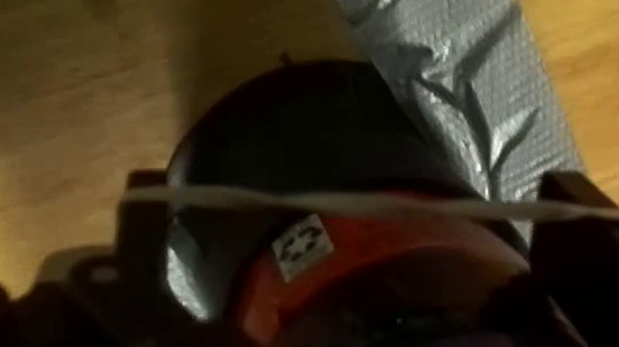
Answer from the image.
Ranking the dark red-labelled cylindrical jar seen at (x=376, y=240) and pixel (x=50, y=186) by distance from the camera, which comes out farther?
Pixel (x=50, y=186).
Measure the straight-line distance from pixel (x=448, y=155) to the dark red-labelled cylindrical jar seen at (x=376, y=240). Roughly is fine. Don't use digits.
One hundred five millimetres.
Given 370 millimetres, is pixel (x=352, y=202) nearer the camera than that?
Yes.
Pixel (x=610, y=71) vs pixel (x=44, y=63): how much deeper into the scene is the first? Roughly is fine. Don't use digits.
Forty millimetres.
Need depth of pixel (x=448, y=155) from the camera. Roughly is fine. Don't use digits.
Two hundred seventy-four millimetres.
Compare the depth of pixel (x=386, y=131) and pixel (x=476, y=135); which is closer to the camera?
Pixel (x=386, y=131).
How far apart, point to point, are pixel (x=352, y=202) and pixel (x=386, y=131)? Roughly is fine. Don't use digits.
Fifty-one millimetres.
